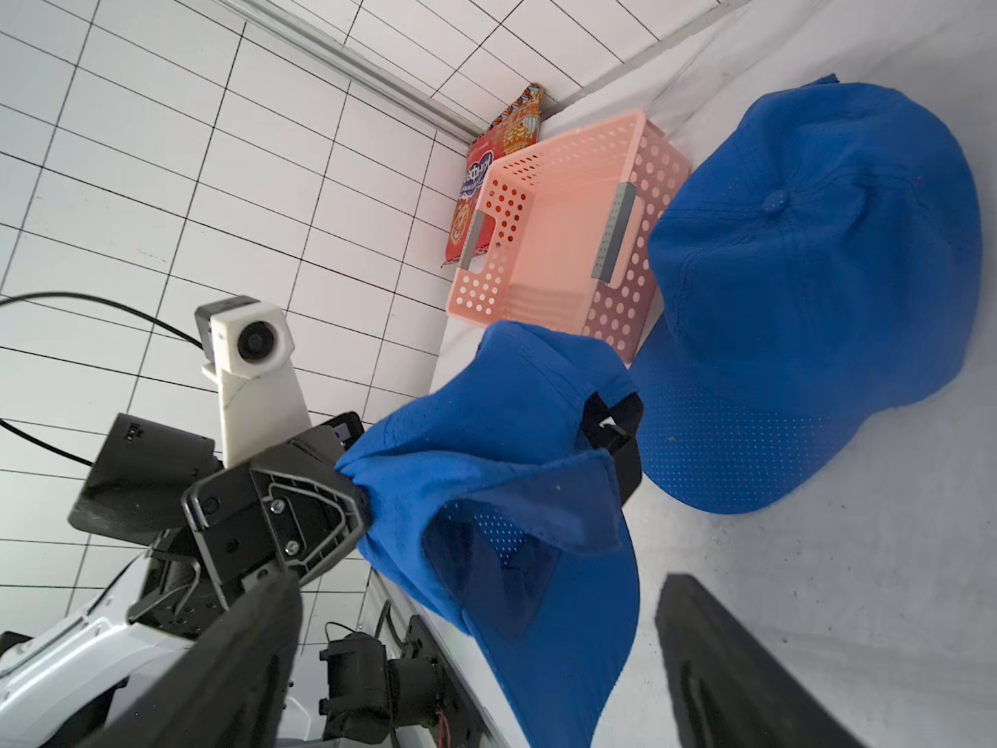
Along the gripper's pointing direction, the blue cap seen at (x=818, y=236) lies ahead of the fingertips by 7.0 in.
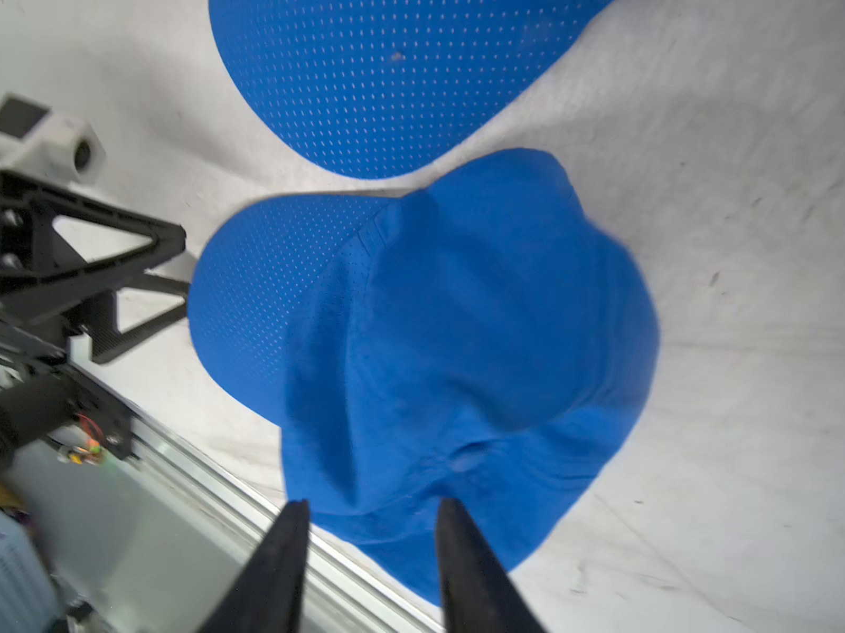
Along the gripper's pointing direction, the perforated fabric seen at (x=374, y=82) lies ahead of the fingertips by 5.2 in.
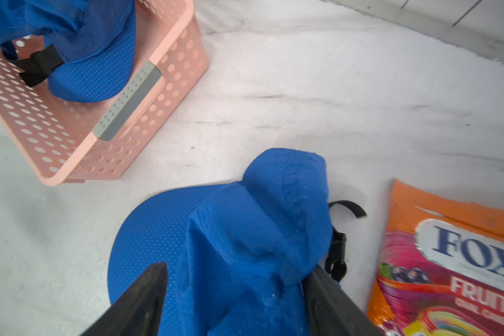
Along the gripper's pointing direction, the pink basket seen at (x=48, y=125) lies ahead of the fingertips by 7.0 in.
